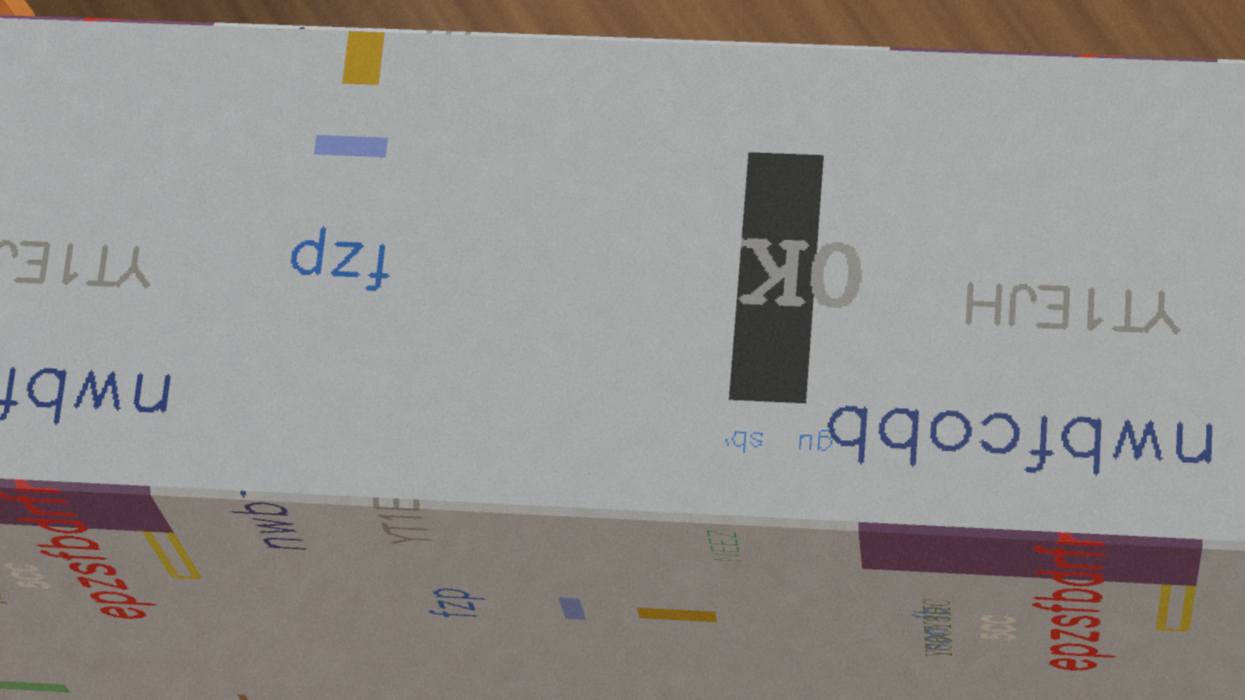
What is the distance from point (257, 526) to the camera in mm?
432

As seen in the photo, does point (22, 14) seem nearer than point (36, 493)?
No

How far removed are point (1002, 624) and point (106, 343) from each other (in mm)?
108

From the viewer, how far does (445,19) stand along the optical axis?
0.754 m

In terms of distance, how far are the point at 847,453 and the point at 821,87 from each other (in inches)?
1.75

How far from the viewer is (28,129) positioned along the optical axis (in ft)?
1.448

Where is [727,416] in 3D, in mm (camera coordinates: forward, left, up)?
(421, -12, -7)

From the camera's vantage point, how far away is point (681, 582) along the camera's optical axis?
0.438m

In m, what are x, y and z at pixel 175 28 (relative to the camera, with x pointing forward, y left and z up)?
(0.444, 0.052, 0.037)

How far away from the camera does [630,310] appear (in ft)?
1.399

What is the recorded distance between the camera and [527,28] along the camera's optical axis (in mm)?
751

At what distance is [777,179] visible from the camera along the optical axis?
0.431 metres

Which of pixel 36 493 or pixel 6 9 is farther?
pixel 6 9

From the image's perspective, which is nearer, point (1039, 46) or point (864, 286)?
point (864, 286)

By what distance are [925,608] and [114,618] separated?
10.2 centimetres

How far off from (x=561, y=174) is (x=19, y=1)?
11.62 inches

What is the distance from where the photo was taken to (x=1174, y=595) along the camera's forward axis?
1.401ft

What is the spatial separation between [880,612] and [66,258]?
102 mm

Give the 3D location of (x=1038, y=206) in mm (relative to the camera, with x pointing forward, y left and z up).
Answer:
(426, -46, 16)

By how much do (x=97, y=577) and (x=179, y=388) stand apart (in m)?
0.038

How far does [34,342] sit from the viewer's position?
432 mm
